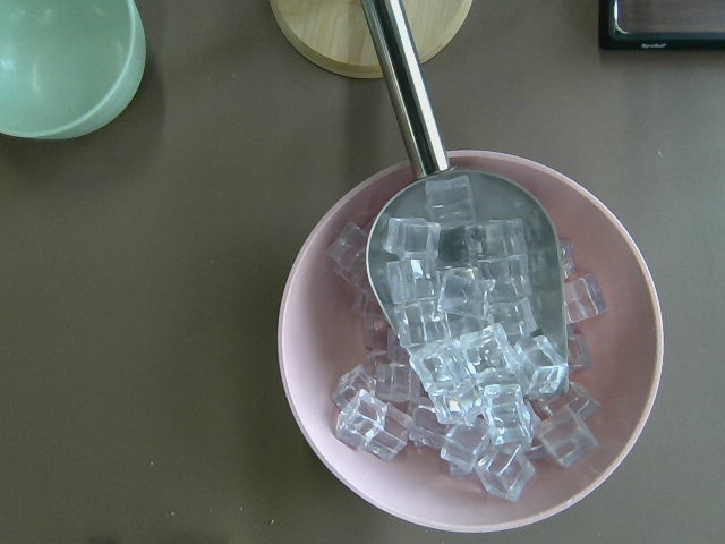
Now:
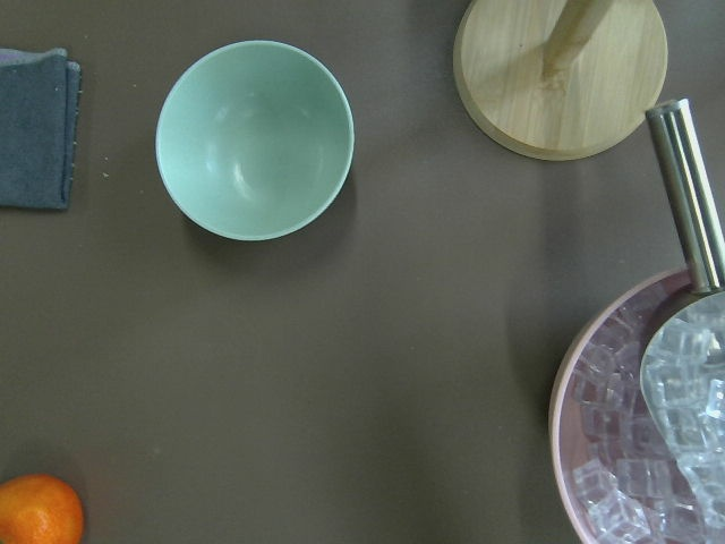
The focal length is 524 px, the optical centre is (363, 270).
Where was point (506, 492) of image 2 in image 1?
hidden
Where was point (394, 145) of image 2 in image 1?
[205, 56]
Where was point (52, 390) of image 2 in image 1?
out of view
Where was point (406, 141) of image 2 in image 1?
[216, 52]
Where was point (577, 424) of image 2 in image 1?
[356, 336]
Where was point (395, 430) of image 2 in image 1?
[190, 342]
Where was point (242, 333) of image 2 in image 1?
[43, 241]
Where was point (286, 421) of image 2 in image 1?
[82, 330]
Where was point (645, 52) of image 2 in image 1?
out of view
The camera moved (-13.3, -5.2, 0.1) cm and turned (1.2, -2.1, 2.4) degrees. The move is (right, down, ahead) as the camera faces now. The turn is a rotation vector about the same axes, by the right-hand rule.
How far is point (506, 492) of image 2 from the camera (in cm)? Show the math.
Same point in image 1: hidden, so can't triangulate
Depth by eye ≈ 37.5 cm
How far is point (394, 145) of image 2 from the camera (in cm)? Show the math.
Same point in image 1: (205, 56)
Lens distortion: small
Without the rotation = (205, 56) rotated by (-1.2, 2.1, -2.4) degrees = (219, 77)
Shift in x = 219 − 394 = -175 px
Pixels from centre = 219 − 363 = -144 px
Depth = (focal length × move right − pixels from centre × move ahead) ÷ shift = (524 × (-13.3) − (-144) × 0.1) ÷ (-175) = (-6969.2 − (-14.4)) ÷ (-175) = -6954.8 ÷ (-175) = 39.7 cm
